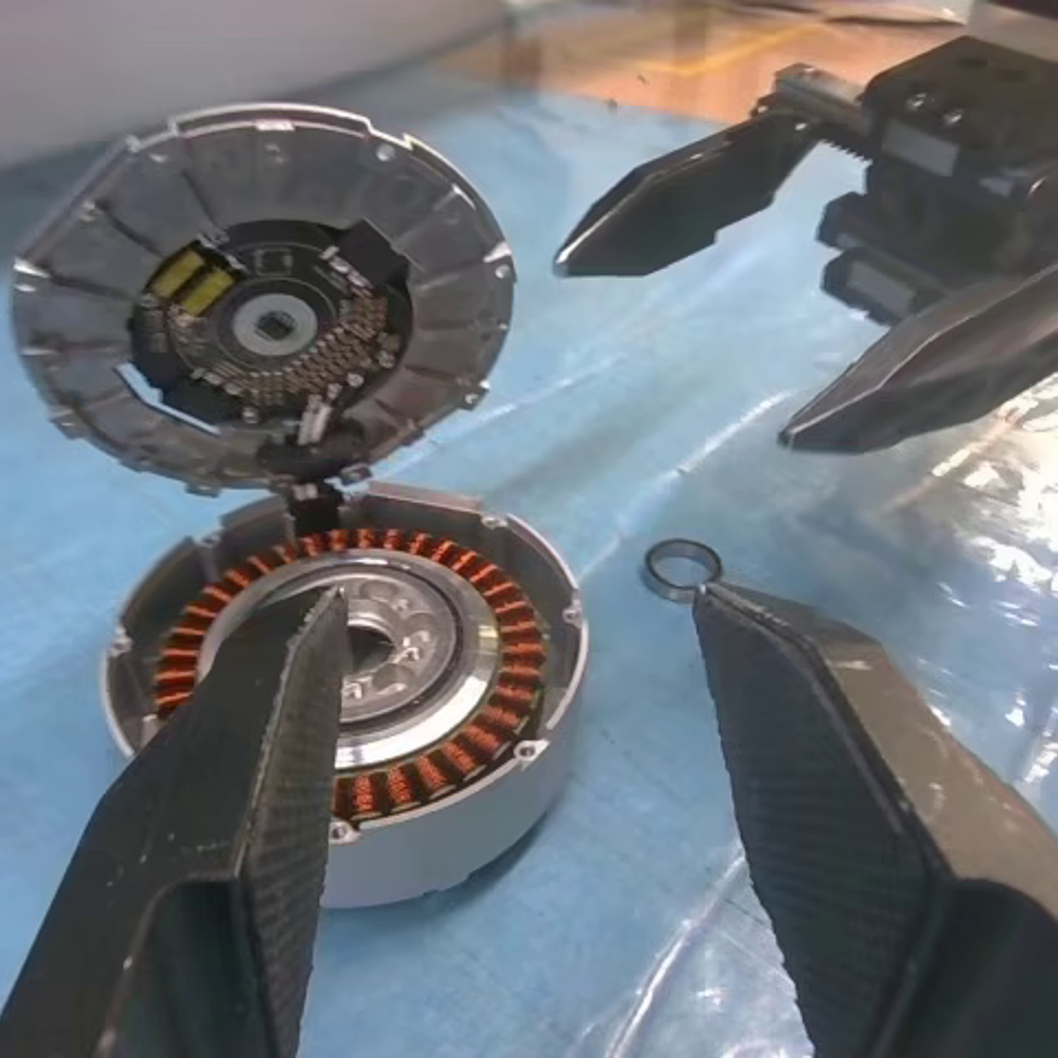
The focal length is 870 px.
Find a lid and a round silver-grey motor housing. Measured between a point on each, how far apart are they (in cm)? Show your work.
Lid: at (263, 296), depth: about 15.7 cm
Round silver-grey motor housing: at (435, 660), depth: about 16.3 cm
Offset across the image: about 7.4 cm
Depth offset = 16.3 - 15.7 = 0.6 cm
Straight-line distance = sqrt(offset across the image^2 + depth offset^2) = sqrt(7.4^2 + 0.6^2) = 7.4 cm
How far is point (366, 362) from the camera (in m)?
0.172
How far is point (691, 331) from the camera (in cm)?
33.2
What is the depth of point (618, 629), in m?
0.217
